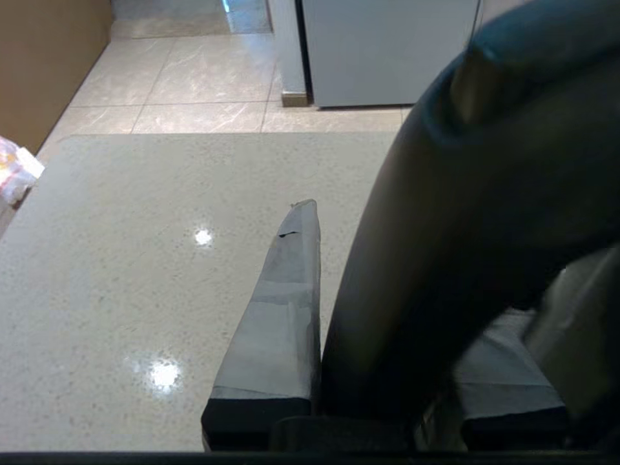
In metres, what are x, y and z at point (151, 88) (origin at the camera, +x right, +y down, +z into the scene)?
(-0.801, -0.726, 2.134)

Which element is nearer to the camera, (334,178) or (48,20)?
(334,178)

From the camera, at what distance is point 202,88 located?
207.9cm

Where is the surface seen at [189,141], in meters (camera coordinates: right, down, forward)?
(-0.155, -0.116, 0.542)

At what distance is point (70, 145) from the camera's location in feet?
1.82

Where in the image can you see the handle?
(454,259)

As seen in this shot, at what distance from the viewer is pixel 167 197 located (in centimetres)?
48.5

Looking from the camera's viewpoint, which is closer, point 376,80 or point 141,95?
point 376,80

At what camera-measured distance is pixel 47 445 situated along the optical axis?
1.097 feet

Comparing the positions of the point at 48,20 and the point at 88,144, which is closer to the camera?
the point at 88,144

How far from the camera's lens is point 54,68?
199.4 centimetres

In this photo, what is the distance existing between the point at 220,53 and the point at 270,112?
614 mm

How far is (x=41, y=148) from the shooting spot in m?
1.89

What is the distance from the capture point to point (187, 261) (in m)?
0.43

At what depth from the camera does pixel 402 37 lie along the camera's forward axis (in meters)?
1.47

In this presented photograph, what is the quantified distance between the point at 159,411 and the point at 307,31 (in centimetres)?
140.8

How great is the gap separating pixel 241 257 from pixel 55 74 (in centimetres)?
209.2

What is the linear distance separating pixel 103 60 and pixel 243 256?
2402 mm
